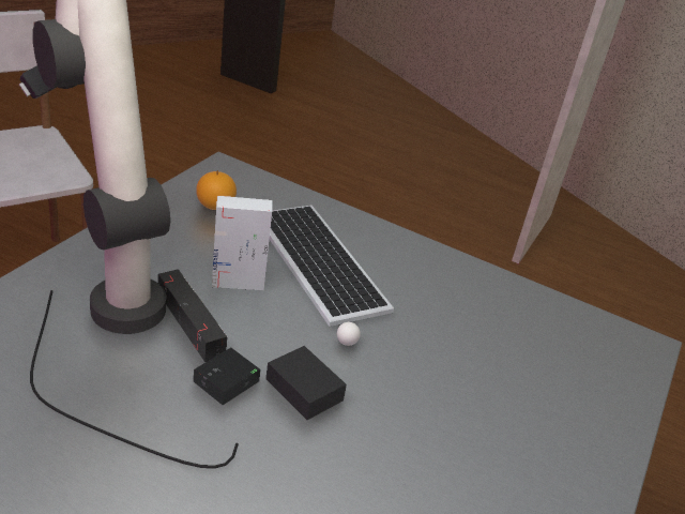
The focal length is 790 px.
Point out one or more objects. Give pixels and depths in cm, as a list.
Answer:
- box (226,376): 119.9 cm
- ball (348,333): 131.2 cm
- keyboard (325,267): 148.4 cm

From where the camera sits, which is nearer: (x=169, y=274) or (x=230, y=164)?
(x=169, y=274)

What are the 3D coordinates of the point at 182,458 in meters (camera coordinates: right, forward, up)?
(-0.222, 1.096, -0.280)

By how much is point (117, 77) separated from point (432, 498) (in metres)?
0.737

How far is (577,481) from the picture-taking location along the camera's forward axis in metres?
1.161

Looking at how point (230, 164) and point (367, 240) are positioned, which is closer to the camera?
point (367, 240)

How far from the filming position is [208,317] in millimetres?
1281

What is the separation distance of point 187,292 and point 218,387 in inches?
8.35

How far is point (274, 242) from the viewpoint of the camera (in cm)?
153.7

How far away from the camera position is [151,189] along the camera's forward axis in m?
1.202

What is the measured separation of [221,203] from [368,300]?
0.317 m

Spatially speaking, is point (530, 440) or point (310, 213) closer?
point (530, 440)

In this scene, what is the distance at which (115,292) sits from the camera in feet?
4.154

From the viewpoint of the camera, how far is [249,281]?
1.411m

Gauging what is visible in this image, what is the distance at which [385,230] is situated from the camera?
165.0 centimetres

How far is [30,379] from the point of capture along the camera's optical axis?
1.171 meters

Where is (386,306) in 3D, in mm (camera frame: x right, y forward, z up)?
(80, 1416, -90)

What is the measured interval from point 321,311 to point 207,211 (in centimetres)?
38.0
